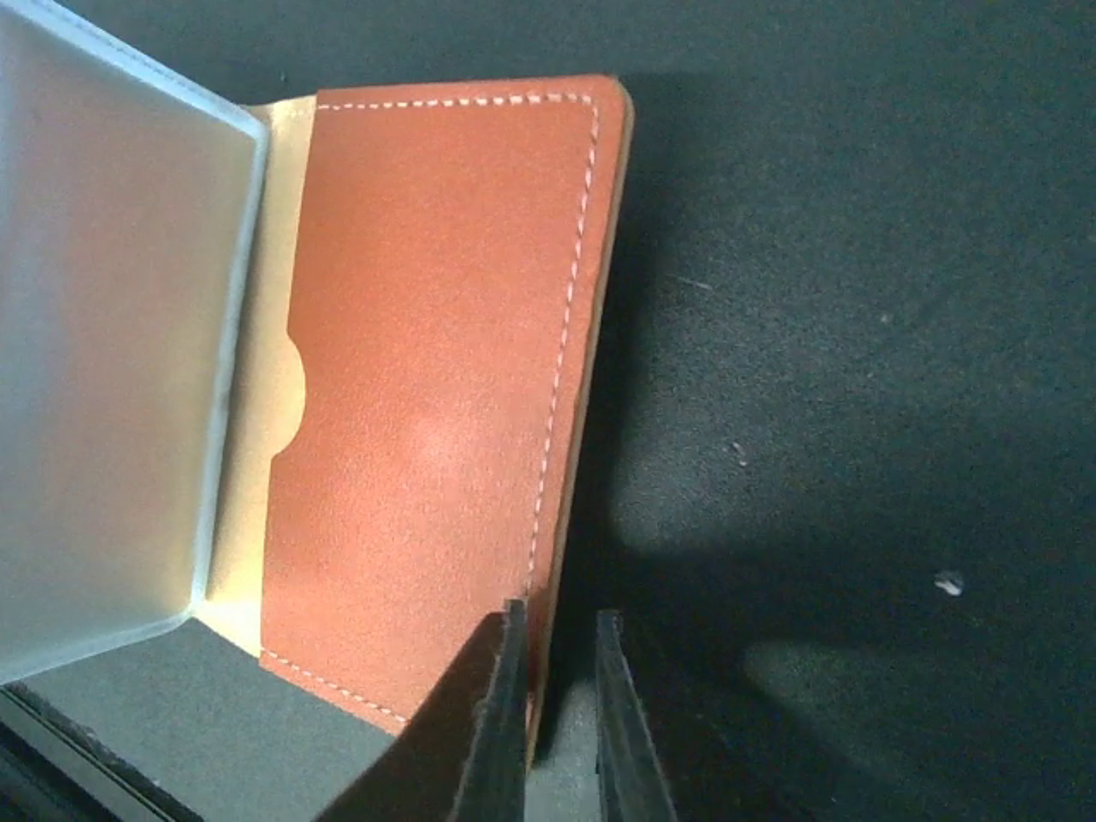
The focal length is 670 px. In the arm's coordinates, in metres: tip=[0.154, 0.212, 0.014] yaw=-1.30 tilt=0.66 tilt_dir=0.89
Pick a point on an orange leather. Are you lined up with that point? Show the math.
Orange leather: at (458, 209)
Spot straight below the gripper: (560, 646)
Offset right in the image ≈ -0.012 m
Offset up in the image ≈ 0.064 m
Image right, in the arm's axes = (cos(yaw), sin(yaw)) = (cos(-1.30), sin(-1.30)) = (0.267, -0.964)
Image up, in the arm's axes = (-sin(yaw), cos(yaw)) = (0.964, 0.267)
Move = offset right × image right + offset up × image up = -0.012 × (0.267, -0.964) + 0.064 × (0.964, 0.267) = (0.058, 0.029) m
New position = tip + move = (0.154, 0.212) + (0.058, 0.029) = (0.212, 0.241) m
Distance to move = √(0.058² + 0.029²) = 0.065 m
Lined up (within 0.02 m)? 0.065 ≥ 0.02, so no
